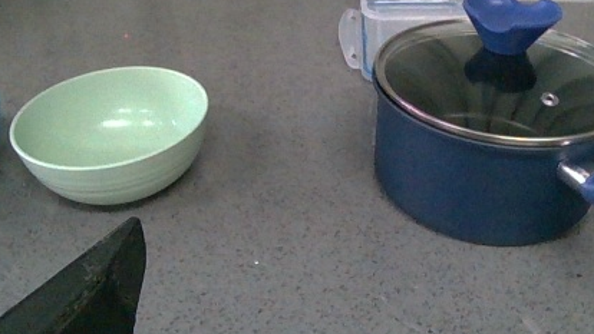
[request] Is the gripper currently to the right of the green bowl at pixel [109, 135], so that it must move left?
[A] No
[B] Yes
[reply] [B]
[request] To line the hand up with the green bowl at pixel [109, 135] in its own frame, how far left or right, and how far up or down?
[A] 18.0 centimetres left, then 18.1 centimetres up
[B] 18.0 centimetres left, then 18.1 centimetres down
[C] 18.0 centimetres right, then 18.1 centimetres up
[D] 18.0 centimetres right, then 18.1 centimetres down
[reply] [B]
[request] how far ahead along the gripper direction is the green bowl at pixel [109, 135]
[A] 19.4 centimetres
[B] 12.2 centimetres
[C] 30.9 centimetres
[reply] [C]
